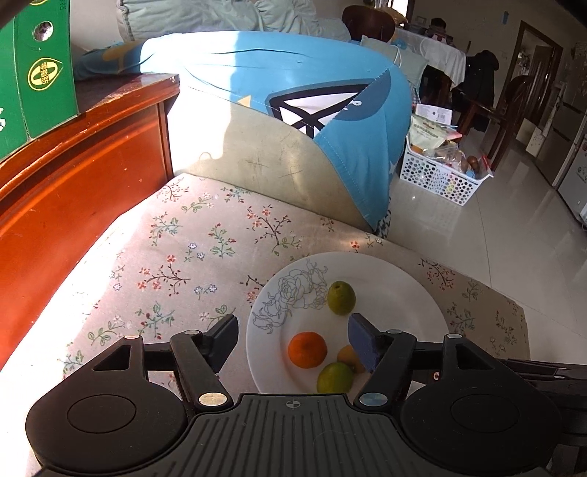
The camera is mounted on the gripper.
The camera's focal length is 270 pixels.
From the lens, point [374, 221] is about 0.352 m away.
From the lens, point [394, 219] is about 0.988 m away.
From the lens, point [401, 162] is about 1.136 m away.
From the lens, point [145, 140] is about 0.311 m away.
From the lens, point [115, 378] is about 0.061 m away.
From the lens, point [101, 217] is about 0.288 m away.
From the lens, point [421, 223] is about 0.994 m away.
